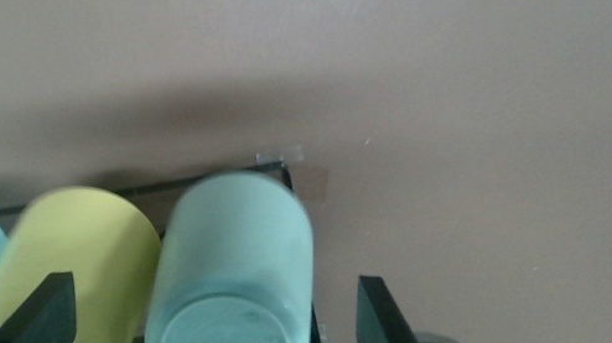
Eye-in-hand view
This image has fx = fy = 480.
Q1. Distance from the jaw tips to the mint-green tumbler along the approach axis? (Unit: meters) Answer in a sentence.
A1. The mint-green tumbler is 0.007 metres ahead.

Q2. Could you tell me the side and height adjustment to line the gripper up with the mint-green tumbler? (Unit: meters) Answer in a sentence.
A2. Move the gripper 0.002 metres right and 0.017 metres down.

